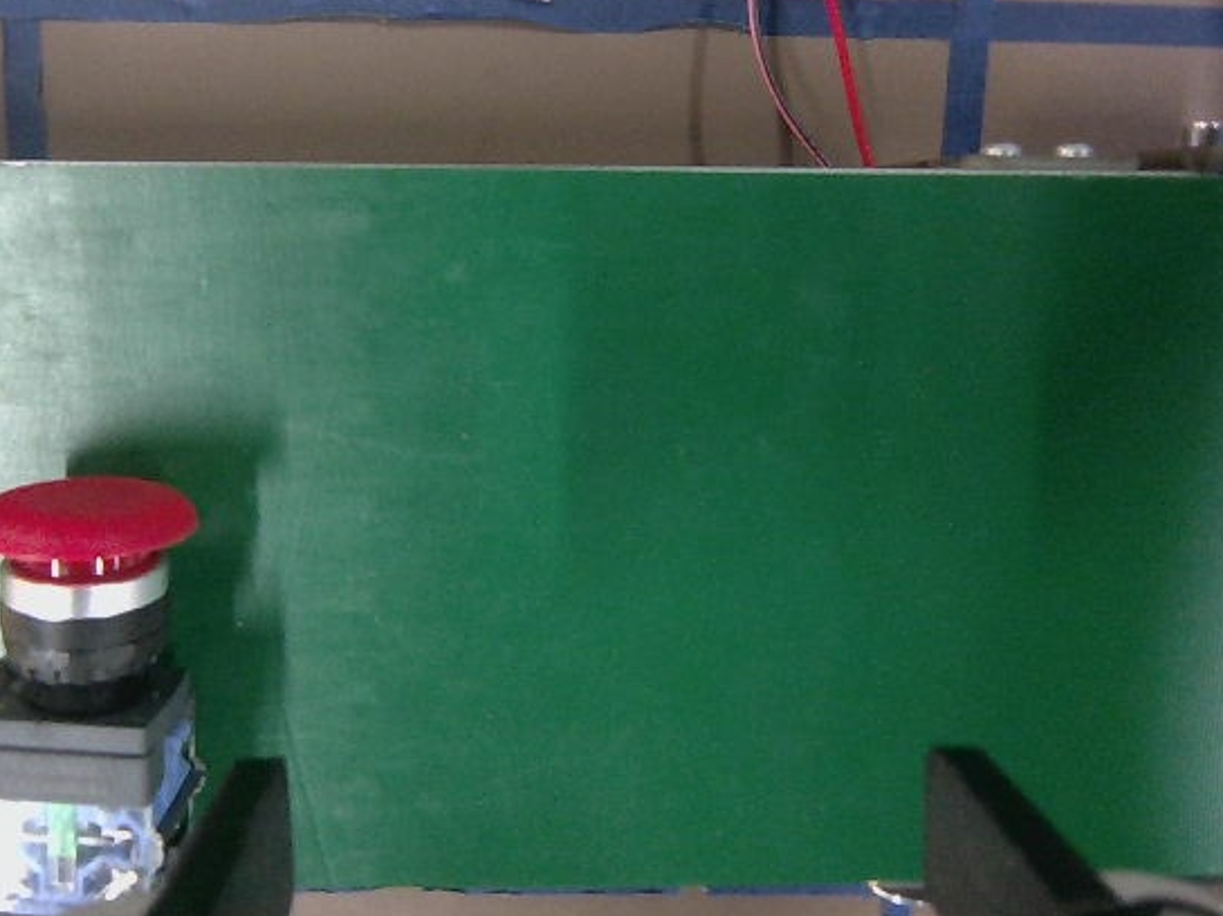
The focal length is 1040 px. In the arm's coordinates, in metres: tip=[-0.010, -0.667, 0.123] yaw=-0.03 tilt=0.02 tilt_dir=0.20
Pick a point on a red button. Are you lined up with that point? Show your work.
Red button: pixel (81, 519)
Where the gripper would land: (576, 648)
Offset right in the image ≈ -0.089 m
Offset up in the image ≈ 0.034 m
Image right, in the arm's axes = (cos(yaw), sin(yaw)) = (cos(-0.03), sin(-0.03)) = (1.000, -0.030)
Image up, in the arm's axes = (-sin(yaw), cos(yaw)) = (0.030, 1.000)
Move = offset right × image right + offset up × image up = -0.089 × (1.000, -0.030) + 0.034 × (0.030, 1.000) = (-0.088, 0.037) m
Goal = tip + move = (-0.010, -0.667) + (-0.088, 0.037) = (-0.098, -0.630) m
Length of the move = √((-0.088)² + 0.037²) = 0.095 m
Lined up (within 0.02 m)? 0.095 ≥ 0.02, so no
